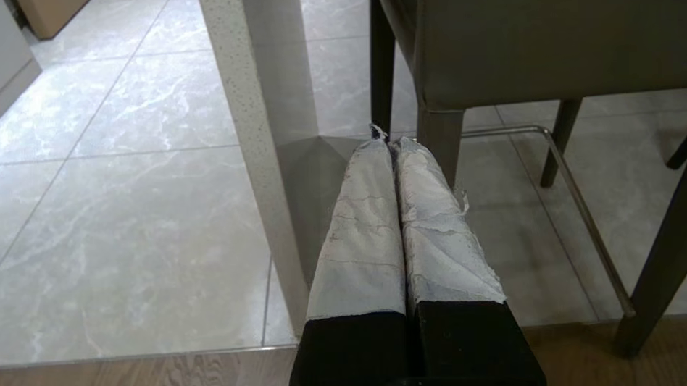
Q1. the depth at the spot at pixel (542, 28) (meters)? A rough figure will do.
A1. 0.39

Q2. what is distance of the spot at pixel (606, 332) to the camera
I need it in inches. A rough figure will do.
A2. 33

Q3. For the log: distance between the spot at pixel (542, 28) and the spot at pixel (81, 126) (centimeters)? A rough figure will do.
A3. 140

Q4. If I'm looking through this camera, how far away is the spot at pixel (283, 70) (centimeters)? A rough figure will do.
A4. 67

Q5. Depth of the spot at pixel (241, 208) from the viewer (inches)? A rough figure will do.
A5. 44

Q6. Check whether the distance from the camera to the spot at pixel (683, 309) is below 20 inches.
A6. no

